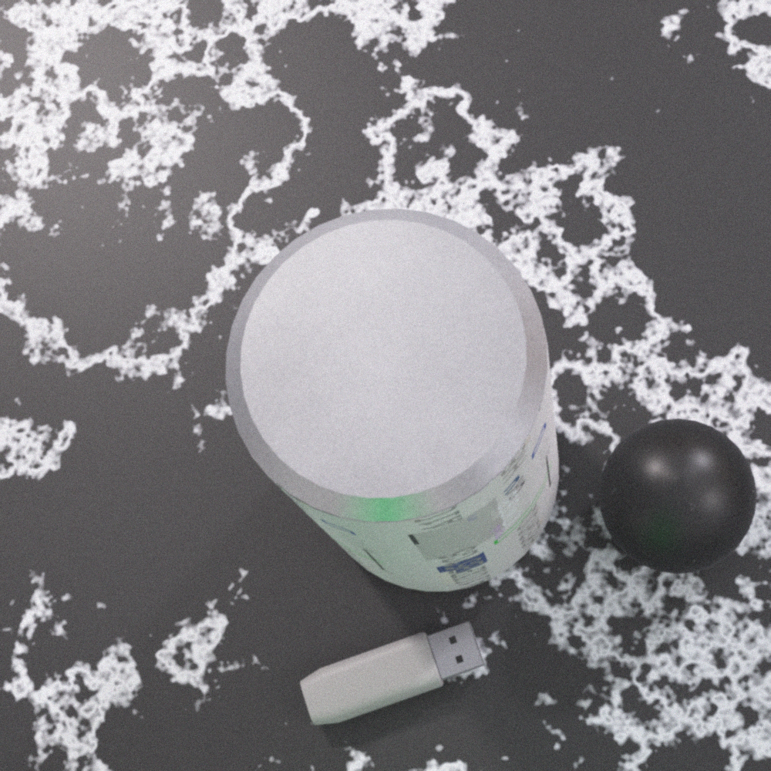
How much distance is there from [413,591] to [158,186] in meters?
0.143

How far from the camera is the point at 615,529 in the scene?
0.390 m

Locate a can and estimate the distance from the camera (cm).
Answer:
[401, 395], 30.7 cm

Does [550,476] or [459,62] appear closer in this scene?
[550,476]

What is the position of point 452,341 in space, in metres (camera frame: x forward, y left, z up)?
(0.308, -0.013, 0.009)

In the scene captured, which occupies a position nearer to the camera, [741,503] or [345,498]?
[345,498]

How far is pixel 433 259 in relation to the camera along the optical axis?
313mm

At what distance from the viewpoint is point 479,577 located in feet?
1.322

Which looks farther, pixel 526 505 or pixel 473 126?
pixel 473 126

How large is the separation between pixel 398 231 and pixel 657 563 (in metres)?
0.124

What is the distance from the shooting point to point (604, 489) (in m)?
0.392

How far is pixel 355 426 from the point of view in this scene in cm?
30.6

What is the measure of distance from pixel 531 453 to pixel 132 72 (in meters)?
0.212

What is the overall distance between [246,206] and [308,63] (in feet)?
0.158

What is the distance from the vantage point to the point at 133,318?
45.0cm

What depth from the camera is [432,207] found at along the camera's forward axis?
44.6cm

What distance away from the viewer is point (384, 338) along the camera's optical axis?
12.21 inches

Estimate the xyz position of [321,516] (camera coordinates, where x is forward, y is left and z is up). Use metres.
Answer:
(0.320, 0.013, -0.027)
